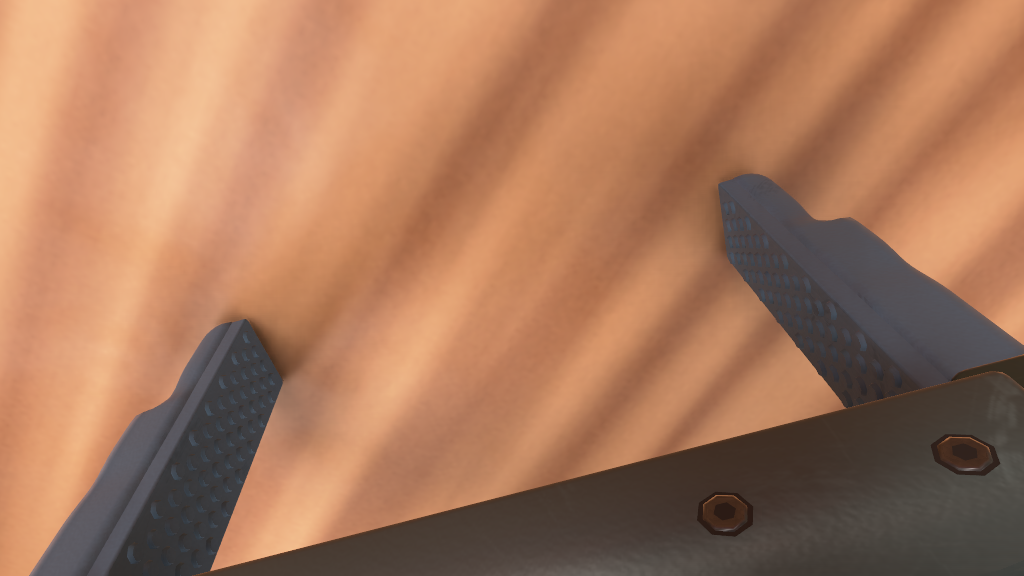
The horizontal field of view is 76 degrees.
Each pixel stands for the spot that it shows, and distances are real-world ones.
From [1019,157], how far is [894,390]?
9.7cm

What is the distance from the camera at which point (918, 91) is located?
13.9 centimetres

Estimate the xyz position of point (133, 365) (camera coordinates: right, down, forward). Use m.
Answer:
(-0.091, 0.019, 0.157)

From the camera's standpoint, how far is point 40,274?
14.5 cm

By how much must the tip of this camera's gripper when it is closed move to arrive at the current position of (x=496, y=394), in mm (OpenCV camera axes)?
(2, 27, 15)

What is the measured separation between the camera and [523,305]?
6.15 inches

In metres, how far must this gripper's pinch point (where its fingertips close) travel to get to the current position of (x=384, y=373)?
0.04

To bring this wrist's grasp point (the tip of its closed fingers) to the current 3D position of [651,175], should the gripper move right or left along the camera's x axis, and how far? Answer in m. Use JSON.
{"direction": "right", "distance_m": 0.036}

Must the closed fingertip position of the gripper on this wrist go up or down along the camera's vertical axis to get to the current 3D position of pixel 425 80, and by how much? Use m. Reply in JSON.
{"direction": "up", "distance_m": 0.042}

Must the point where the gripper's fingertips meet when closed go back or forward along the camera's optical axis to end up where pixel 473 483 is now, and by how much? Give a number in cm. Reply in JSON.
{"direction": "forward", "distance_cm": 2.8}

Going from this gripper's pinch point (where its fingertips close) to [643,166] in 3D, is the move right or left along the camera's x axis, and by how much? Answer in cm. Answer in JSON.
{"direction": "right", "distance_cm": 3.4}

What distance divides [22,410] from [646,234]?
0.519ft

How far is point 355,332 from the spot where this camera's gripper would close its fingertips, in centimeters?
3.4

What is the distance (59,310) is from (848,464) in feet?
0.53

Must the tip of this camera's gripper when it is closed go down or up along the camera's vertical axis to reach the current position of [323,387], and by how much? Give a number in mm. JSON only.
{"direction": "down", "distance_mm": 25}

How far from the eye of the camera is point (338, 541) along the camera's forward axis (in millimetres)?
67

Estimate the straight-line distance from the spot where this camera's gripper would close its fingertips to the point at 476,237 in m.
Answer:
0.01

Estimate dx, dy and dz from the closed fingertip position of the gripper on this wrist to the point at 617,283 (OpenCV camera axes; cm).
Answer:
(3.1, -0.1, 0.2)

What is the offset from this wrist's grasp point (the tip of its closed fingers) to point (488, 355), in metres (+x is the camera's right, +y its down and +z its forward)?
(0.000, 0.017, 0.009)

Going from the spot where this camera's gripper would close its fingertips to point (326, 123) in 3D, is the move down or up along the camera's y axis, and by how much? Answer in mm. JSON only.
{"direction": "up", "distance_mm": 34}
